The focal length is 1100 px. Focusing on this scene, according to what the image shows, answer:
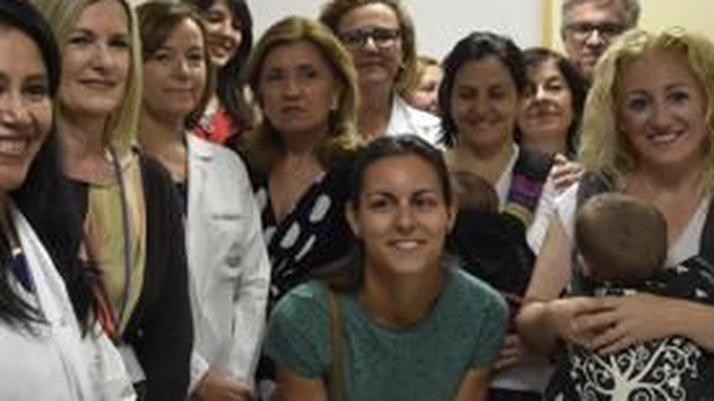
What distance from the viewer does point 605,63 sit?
2.28 metres

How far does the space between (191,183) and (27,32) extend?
90cm

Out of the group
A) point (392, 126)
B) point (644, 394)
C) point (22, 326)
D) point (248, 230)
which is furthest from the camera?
point (392, 126)

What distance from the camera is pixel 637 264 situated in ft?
6.68

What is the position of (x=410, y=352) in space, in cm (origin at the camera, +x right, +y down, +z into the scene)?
(10, 31, 225)

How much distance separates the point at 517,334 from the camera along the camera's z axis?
2.34 m

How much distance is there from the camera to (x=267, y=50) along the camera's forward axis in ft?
8.85

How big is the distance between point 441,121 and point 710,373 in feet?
3.96

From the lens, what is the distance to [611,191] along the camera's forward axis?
223 cm

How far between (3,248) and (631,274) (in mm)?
1120

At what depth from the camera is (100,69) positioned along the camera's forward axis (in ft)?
6.79

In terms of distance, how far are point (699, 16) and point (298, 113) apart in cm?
225

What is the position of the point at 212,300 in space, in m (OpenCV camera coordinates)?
(-0.32, 0.22, 2.42)

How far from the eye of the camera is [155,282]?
208cm

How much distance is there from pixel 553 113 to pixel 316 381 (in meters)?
1.26

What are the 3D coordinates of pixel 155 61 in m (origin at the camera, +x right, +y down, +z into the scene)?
(-0.46, -0.32, 2.46)

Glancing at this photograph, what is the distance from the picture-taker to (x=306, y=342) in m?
2.22

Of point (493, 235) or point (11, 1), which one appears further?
point (493, 235)

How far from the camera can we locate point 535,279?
2.26 meters

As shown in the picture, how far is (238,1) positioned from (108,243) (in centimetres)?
123

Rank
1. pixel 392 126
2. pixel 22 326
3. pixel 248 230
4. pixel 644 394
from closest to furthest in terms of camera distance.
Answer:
pixel 22 326, pixel 644 394, pixel 248 230, pixel 392 126

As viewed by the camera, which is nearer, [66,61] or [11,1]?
[11,1]
